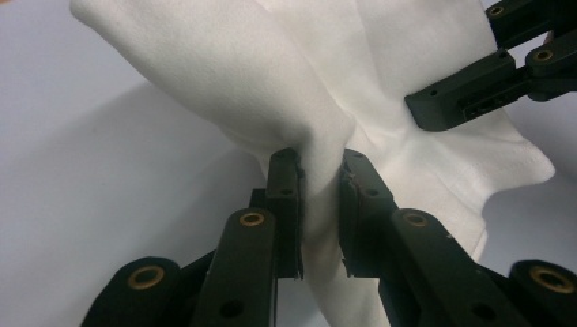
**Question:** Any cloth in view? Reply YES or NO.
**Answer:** YES

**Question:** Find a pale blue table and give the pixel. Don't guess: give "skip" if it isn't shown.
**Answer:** (82, 205)

